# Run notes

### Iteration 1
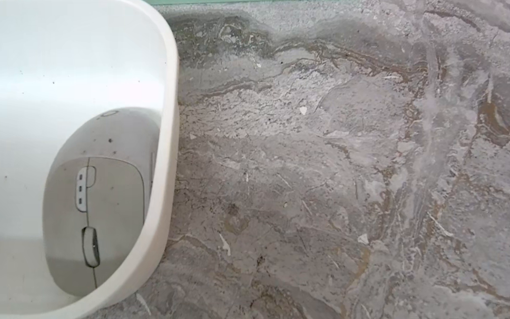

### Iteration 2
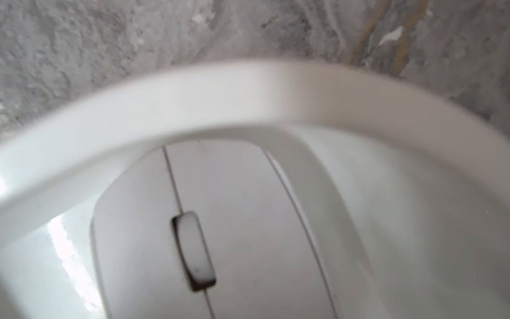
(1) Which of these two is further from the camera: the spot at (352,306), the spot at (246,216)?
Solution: The spot at (352,306), I'd say.
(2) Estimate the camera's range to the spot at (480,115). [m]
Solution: Roughly 0.113 metres from the viewpoint.
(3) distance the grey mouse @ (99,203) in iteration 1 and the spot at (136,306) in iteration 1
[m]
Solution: Close to 0.061 metres.
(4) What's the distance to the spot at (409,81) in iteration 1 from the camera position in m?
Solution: I'd say 0.251 metres.
